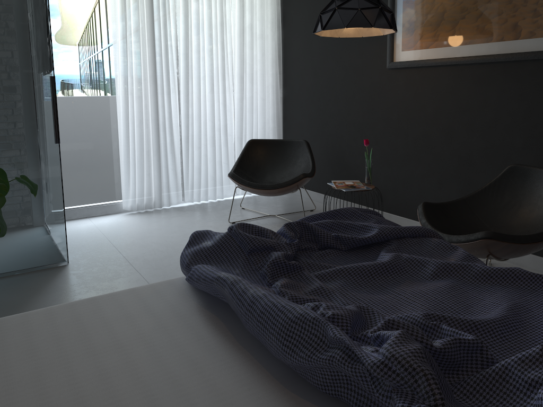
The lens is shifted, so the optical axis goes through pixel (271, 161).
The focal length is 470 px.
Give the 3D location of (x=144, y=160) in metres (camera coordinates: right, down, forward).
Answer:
(-1.24, -0.01, 4.57)

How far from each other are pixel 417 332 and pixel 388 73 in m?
3.11

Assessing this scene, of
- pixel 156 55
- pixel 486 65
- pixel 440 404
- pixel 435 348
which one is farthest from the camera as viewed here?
pixel 156 55

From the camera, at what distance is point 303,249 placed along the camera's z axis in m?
1.82

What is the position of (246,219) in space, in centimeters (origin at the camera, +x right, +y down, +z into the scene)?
(-23, 53, 429)

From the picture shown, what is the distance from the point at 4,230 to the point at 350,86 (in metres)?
3.05

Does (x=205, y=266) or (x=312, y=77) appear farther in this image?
(x=312, y=77)

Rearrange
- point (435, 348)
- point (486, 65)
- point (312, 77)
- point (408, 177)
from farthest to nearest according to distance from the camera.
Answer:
point (312, 77) > point (408, 177) > point (486, 65) > point (435, 348)

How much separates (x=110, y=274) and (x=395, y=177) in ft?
7.76

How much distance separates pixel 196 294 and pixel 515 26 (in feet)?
8.53

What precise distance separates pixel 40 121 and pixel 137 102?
1500 mm

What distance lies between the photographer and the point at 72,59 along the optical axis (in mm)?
4216

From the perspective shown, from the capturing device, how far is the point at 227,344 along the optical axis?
135cm

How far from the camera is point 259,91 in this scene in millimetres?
5170

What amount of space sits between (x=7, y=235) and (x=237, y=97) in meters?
2.70

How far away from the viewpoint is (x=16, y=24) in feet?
9.43

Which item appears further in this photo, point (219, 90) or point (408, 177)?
point (219, 90)

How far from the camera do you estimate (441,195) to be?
3.58 meters

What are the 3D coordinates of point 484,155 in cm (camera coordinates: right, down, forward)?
(147, -5, 324)

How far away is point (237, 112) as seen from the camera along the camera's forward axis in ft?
16.6

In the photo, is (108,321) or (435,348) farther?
(108,321)

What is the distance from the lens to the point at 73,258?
3319 millimetres

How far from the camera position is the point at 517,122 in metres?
3.02
